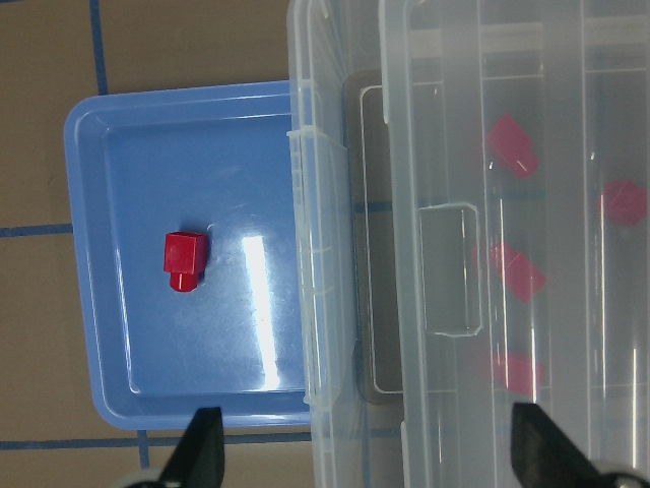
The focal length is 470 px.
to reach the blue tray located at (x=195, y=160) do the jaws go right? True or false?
False
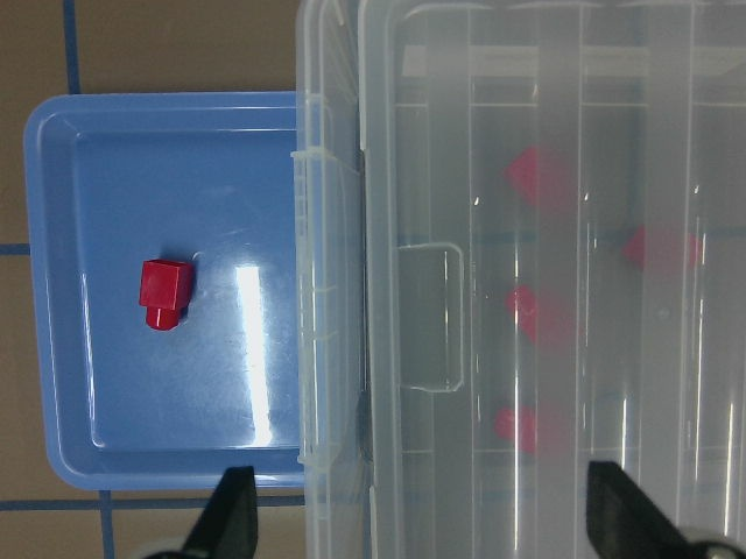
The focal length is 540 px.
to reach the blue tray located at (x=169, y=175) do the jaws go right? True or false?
False
